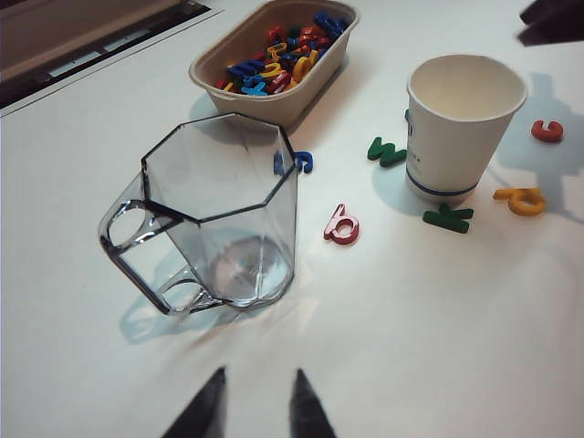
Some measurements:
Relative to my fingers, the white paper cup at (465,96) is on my right.
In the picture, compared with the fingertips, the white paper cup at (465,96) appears higher.
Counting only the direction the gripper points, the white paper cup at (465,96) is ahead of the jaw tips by 242 mm.
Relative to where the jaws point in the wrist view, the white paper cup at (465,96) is 12 mm up.
